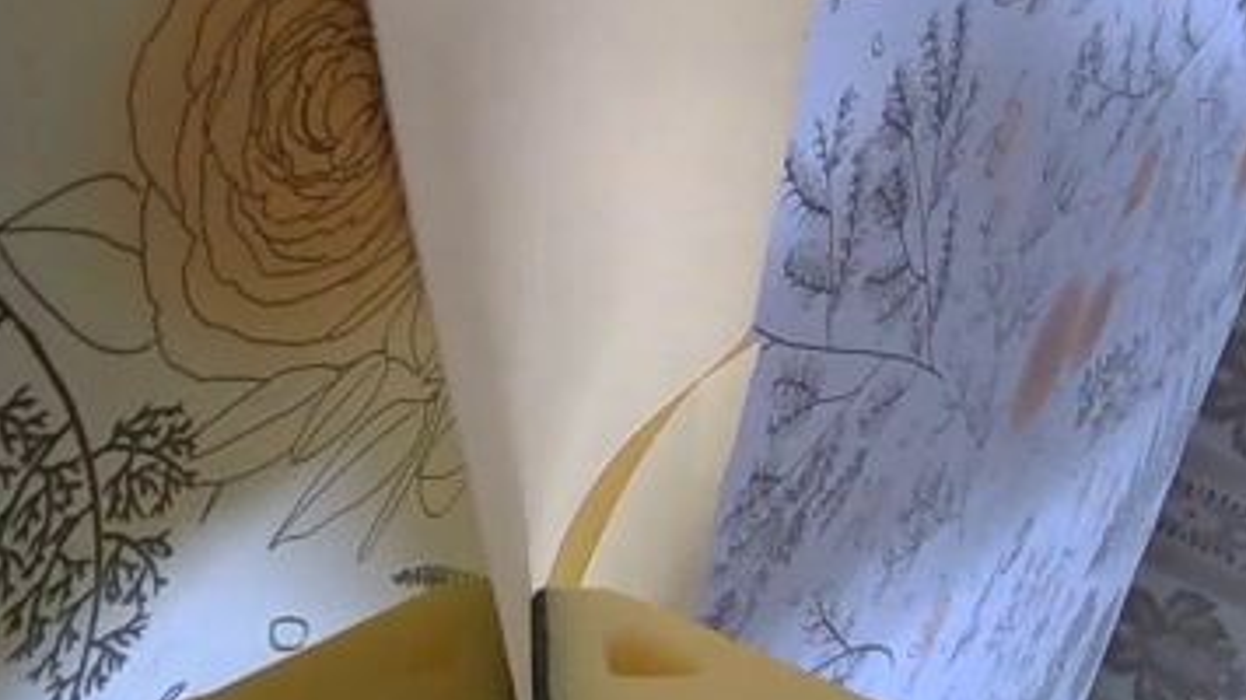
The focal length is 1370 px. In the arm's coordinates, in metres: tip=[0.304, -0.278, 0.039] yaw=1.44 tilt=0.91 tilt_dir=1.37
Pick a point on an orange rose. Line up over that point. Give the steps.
Orange rose: at (274, 243)
Going straight down, the gripper lands at: (283, 506)
Gap right in the image ~ 0.002 m
Gap up in the image ~ 0.023 m
Image right, in the arm's axes = (cos(yaw), sin(yaw)) = (cos(1.44), sin(1.44)) = (0.130, 0.991)
Image up, in the arm's axes = (-sin(yaw), cos(yaw)) = (-0.991, 0.130)
Move = gap right * image right + gap up * image up = 0.002 * (0.130, 0.991) + 0.023 * (-0.991, 0.130) = (-0.023, 0.005) m
Target = tip + move = (0.304, -0.278) + (-0.023, 0.005) = (0.281, -0.273) m
Distance to move = sqrt((-0.023)**2 + 0.005**2) = 0.024 m
Lined up already (within 0.02 m)? 0.024 >= 0.02, so no
